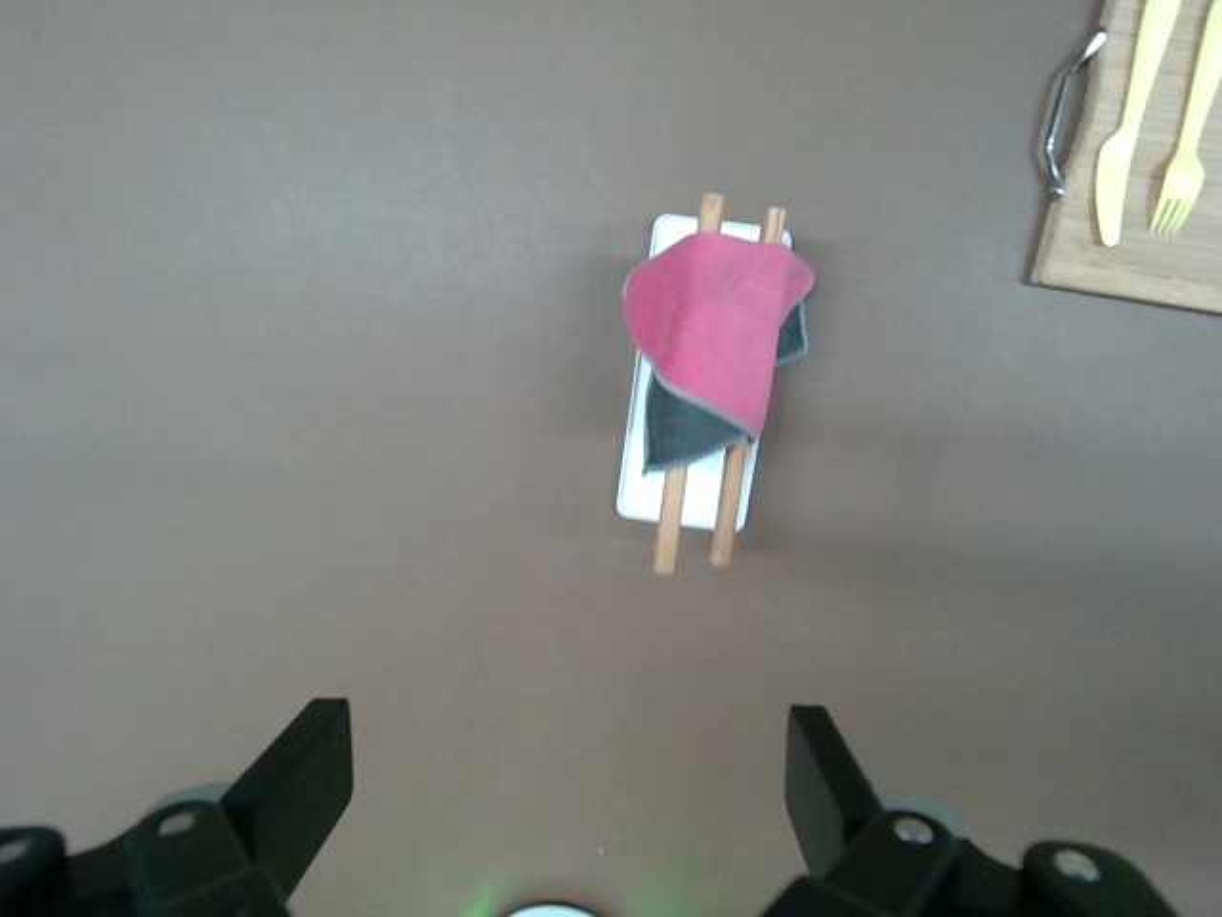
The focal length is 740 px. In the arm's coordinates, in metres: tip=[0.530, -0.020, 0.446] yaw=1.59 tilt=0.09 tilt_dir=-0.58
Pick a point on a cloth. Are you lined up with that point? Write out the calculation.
Cloth: pixel (715, 319)
Going straight down, the gripper lands at: (632, 455)
Gap right in the picture ≈ 0.056 m
Gap up in the picture ≈ 0.102 m
Picture right, in the arm's axes = (cos(yaw), sin(yaw)) = (cos(1.59), sin(1.59)) = (-0.019, 1.000)
Picture up, in the arm's axes = (-sin(yaw), cos(yaw)) = (-1.000, -0.019)
Move = gap right × picture right + gap up × picture up = 0.056 × (-0.019, 1.000) + 0.102 × (-1.000, -0.019) = (-0.103, 0.054) m
New position = tip + move = (0.530, -0.020) + (-0.103, 0.054) = (0.427, 0.034) m
Distance to move = √((-0.103)² + 0.054²) = 0.116 m
Lined up (within 0.02 m)? 0.116 ≥ 0.02, so no
